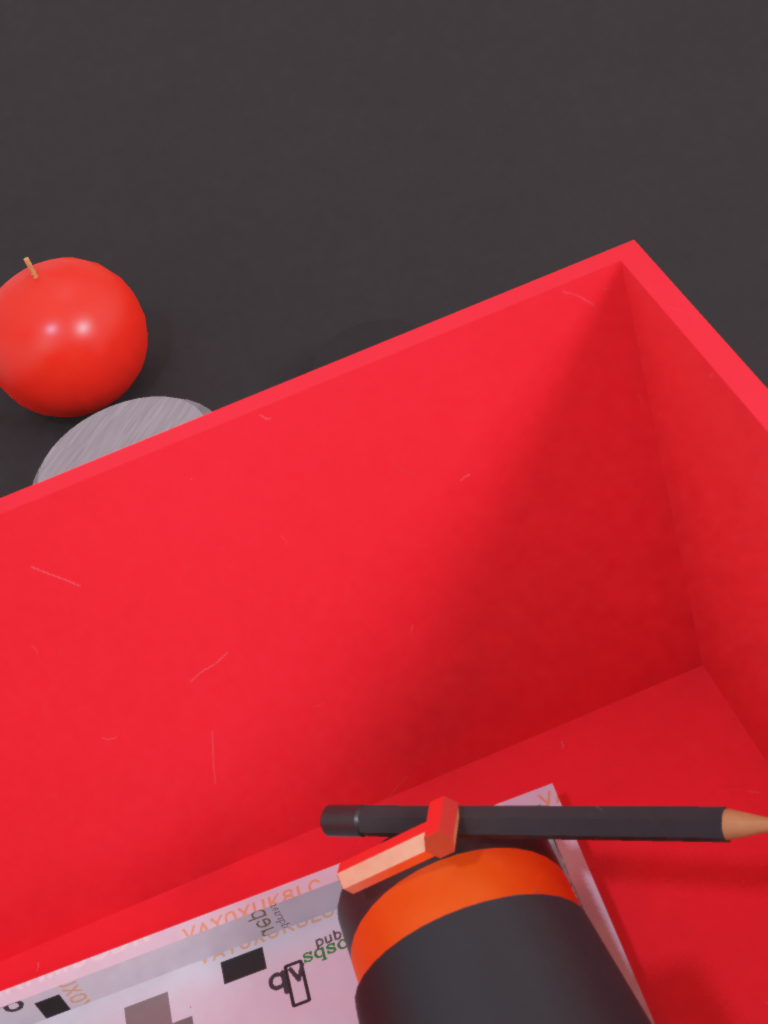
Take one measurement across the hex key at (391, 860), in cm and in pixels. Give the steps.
Actual size ~ 3.5 cm
Opposite edges: (347, 890), (458, 816)
Size in the image = sqrt((458 - 347)**2 + (890 - 816)**2) = 133 px
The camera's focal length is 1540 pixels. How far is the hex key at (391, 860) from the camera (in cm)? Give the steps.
Depth = focal length * actual size / size in the image = 1540 * 3.5 / 133 = 40.5 cm
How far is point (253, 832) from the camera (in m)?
0.509
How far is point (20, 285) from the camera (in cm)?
70.5
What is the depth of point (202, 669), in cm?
46.0
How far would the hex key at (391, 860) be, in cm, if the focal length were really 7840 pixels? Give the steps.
Depth = focal length * actual size / size in the image = 7840 * 3.5 / 133 = 206.3 cm
